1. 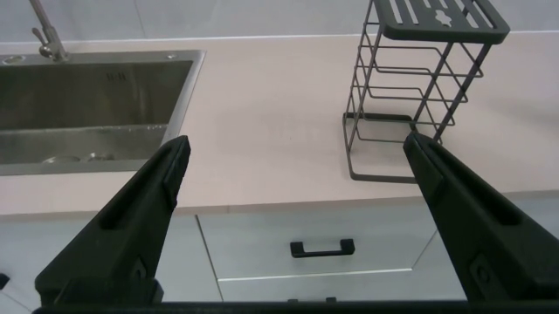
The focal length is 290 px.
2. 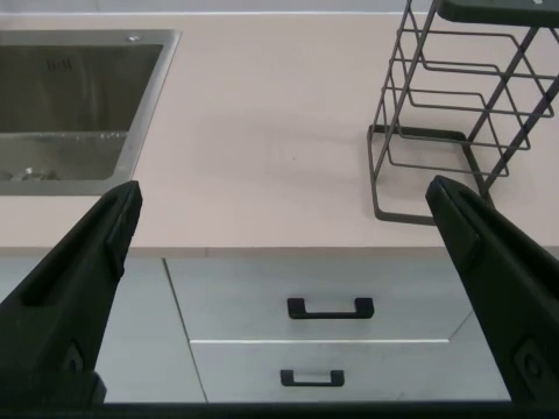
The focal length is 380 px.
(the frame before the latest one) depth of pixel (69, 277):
0.065 m
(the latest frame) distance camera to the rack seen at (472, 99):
0.577 m
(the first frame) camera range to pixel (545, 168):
0.427 m
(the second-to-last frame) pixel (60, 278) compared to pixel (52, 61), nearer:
pixel (60, 278)
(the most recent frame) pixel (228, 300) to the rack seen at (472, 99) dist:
0.453 m
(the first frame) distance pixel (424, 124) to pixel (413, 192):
0.172 m
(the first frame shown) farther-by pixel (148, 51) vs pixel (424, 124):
0.252 m
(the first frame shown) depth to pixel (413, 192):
0.392 m
